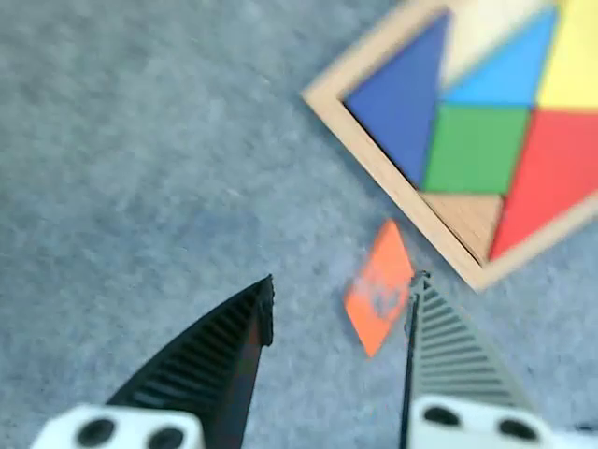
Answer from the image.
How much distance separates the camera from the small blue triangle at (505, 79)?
15.4 centimeters.

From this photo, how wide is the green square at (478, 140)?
3.4 centimeters.

